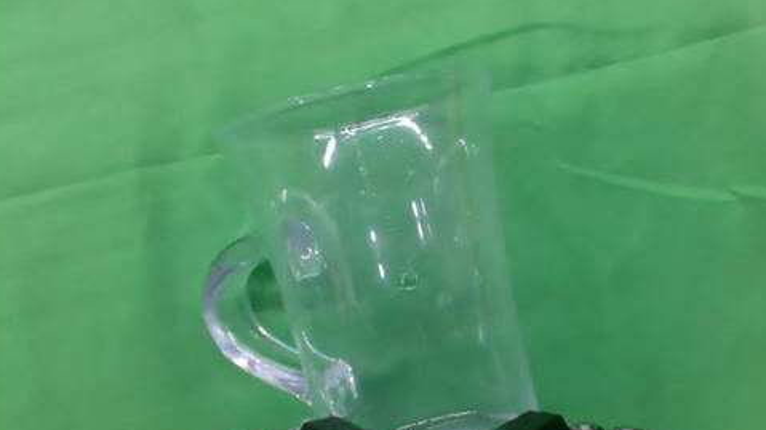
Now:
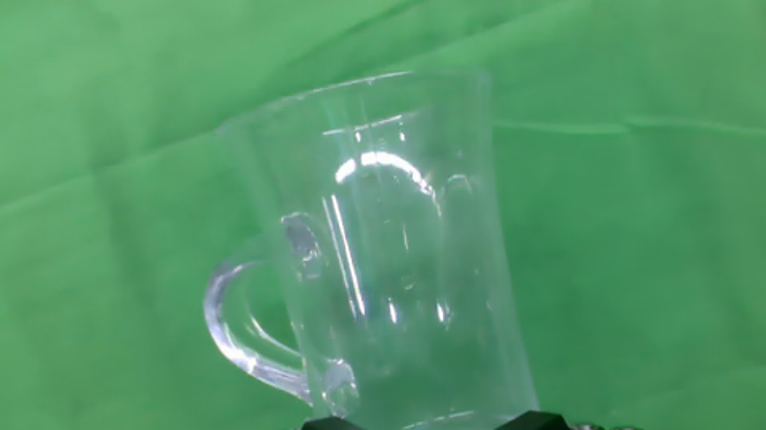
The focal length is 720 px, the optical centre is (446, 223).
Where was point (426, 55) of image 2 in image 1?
[519, 88]
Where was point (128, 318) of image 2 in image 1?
[143, 337]
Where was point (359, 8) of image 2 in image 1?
[454, 31]
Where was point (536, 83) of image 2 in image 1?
[637, 134]
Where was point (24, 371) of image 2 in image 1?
[15, 382]
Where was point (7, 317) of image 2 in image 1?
[10, 316]
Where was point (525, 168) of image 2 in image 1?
[614, 225]
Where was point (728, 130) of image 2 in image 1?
out of view
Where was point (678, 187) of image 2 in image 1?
out of view
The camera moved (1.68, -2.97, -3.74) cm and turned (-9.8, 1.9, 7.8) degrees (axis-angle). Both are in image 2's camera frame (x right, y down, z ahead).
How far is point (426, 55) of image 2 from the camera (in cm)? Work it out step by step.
Match in image 1: (519, 88)
Lens distortion: small
Corrected for the turn = (519, 88) rotated by (9.8, -1.9, -7.8) degrees = (469, -52)
Disparity in y = -52 - 55 = -107 px
Pixels from centre = -52 - 223 = -275 px
Depth = (focal length · move down - pixels from centre · move ahead) / disparity = (720 · (-2.97) - (-275) · (-3.74)) / (-107) = (-2138.4 - 1028.5) / (-107) = -3166.9 / (-107) = 29.6 cm
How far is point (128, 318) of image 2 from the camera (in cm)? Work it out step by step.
Match in image 1: (143, 337)
Lens distortion: small
Corrected for the turn = (143, 337) rotated by (9.8, -1.9, -7.8) degrees = (130, 255)
Disparity in y = 255 - 318 = -63 px
Pixels from centre = 255 - 223 = 32 px
Depth = (focal length · move down - pixels from centre · move ahead) / disparity = (720 · (-2.97) - 32 · (-3.74)) / (-63) = (-2138.4 - (-119.68)) / (-63) = -2018.72 / (-63) = 32.0 cm
